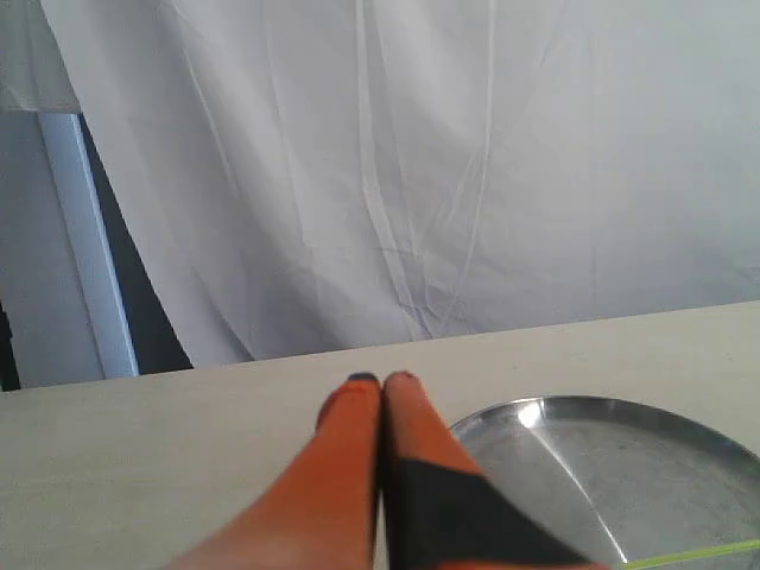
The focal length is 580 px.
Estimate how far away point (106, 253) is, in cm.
88.3
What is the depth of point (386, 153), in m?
0.796
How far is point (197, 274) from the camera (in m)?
0.863
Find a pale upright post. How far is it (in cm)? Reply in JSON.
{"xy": [89, 238], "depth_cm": 87.7}
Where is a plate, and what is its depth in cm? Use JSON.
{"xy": [570, 407], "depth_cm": 52.1}
